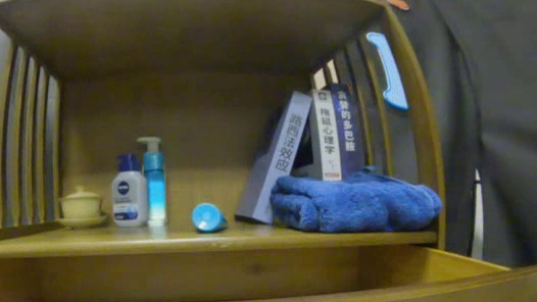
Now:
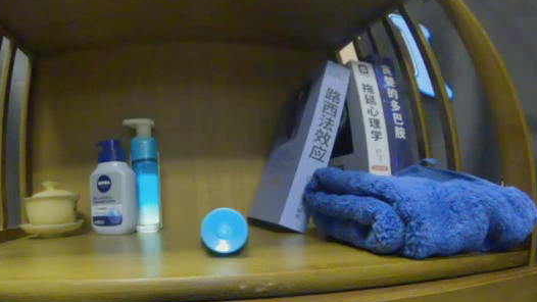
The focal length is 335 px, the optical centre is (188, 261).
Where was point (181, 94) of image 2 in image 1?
[182, 116]
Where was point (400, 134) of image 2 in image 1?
[350, 147]
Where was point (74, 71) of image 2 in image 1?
[96, 97]
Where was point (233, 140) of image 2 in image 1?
[223, 153]
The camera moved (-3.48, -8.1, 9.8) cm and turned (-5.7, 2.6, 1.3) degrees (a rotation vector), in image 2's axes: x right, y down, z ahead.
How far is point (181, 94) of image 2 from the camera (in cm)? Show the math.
Match in image 1: (182, 116)
Lens distortion: too large to triangulate
Depth by eye ≈ 46.1 cm
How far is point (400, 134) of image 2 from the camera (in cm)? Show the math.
Match in image 1: (350, 147)
Lens distortion: too large to triangulate
Depth by eye ≈ 31.8 cm
